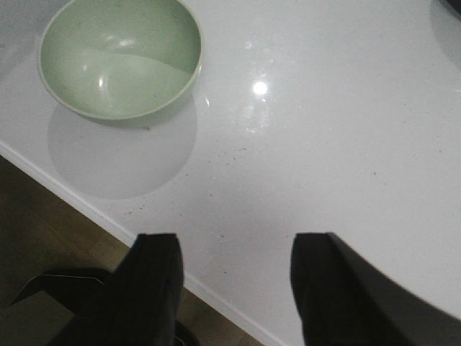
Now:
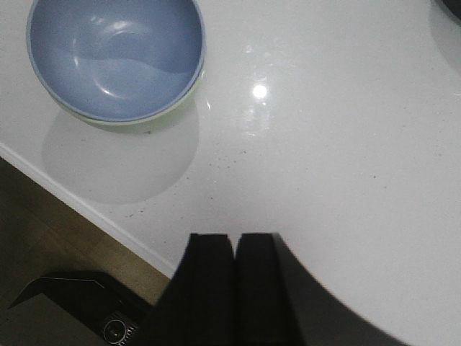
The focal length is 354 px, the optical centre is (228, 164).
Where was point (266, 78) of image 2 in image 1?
[266, 74]
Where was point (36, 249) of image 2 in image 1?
[37, 246]
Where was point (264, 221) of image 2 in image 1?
[264, 218]
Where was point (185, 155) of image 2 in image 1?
[184, 152]
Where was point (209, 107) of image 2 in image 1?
[208, 103]
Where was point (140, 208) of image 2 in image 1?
[139, 205]
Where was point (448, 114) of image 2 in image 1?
[449, 111]
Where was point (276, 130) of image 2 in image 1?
[275, 127]
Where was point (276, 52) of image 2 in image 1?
[276, 48]
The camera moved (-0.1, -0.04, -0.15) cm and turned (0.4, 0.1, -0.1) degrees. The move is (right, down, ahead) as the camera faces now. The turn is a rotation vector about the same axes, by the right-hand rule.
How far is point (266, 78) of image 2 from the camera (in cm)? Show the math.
Same point in image 1: (266, 74)
Lens distortion: small
With the camera's turn undone = (266, 74) rotated by (-0.4, -0.1, 0.1) degrees = (265, 77)
Disparity in x = 265 - 266 = -1 px, too small to triangulate
Depth ≈ 35.7 cm
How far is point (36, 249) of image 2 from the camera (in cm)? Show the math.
Same point in image 1: (37, 246)
Lens distortion: small
With the camera's turn undone = (37, 246) rotated by (-0.4, -0.1, 0.1) degrees = (36, 248)
Disparity in y = 248 - 249 = -1 px, too small to triangulate
Depth ≈ 100.6 cm
